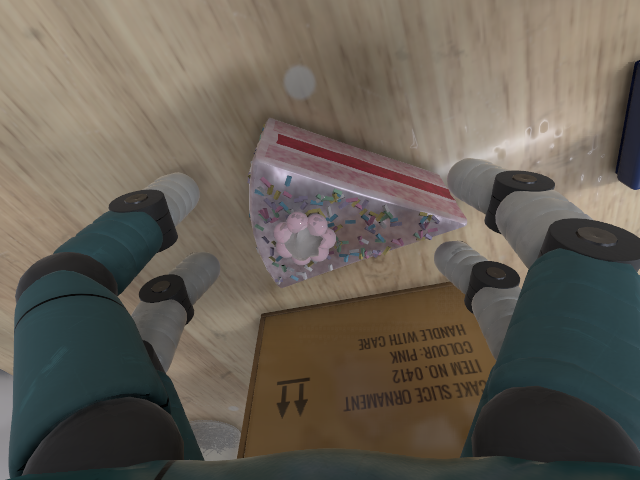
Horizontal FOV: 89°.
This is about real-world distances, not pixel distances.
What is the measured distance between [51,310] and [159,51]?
0.123m

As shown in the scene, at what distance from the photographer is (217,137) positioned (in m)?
0.162

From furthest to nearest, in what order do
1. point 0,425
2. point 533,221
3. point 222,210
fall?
1. point 0,425
2. point 222,210
3. point 533,221

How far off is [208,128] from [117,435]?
0.475ft

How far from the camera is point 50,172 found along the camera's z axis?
17.3cm

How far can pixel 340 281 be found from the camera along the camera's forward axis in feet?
0.740

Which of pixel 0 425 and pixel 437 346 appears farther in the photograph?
pixel 0 425

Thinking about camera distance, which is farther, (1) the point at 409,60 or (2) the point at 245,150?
(2) the point at 245,150

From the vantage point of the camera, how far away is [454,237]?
20.2 cm

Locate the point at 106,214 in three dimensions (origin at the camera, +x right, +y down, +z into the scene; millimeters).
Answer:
(-63, -7, 96)

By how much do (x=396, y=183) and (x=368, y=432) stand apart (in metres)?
0.125

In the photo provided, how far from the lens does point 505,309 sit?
0.105 meters

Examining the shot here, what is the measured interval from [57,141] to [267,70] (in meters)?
0.112

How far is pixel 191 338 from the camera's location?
266 millimetres

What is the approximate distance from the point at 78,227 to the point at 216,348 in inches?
5.48

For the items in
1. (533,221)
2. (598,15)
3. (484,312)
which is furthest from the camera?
(598,15)

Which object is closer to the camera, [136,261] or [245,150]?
[136,261]

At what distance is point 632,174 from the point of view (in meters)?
0.160

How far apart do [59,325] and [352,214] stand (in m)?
0.101

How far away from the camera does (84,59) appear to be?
0.140m

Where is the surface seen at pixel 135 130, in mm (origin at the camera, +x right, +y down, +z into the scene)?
(-90, -53, 159)

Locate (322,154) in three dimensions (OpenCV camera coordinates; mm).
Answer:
(1, -37, 142)

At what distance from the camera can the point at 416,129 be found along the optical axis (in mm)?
160
